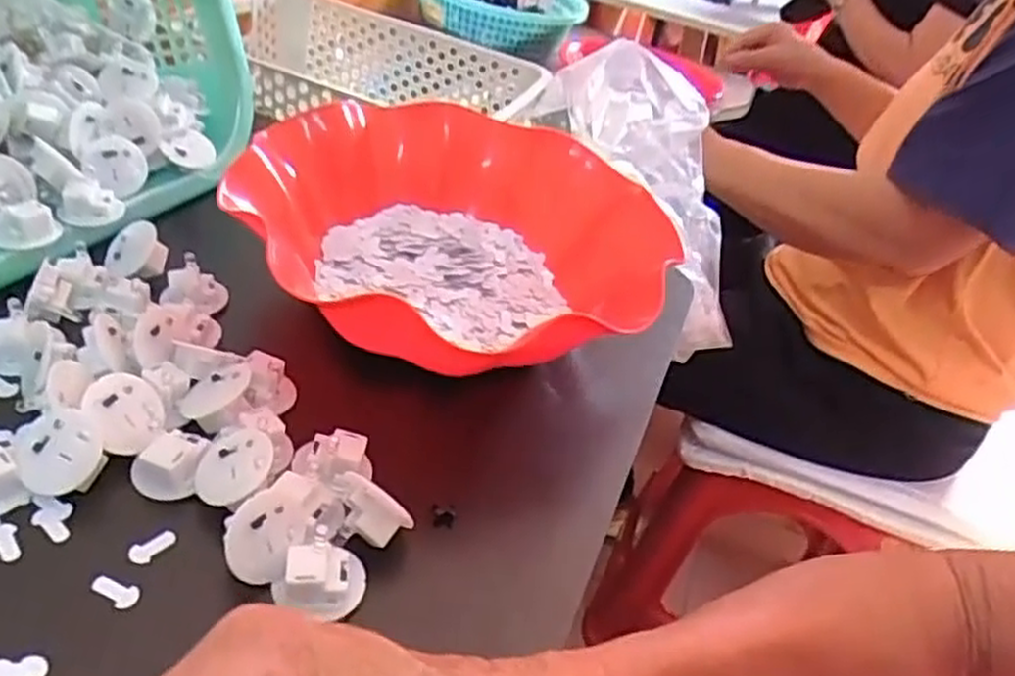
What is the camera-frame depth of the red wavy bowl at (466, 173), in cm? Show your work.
Edge pixels: (228, 167), (663, 305)
Real span across the view: about 24.4 cm
Span in the image = sqrt((663 - 228)^2 + (305 - 167)^2) = 456 px
Focal length: about 780 px
Distance from the camera = focal length * real span / span in the image = 780 * 24.4 / 456 = 41.7 cm
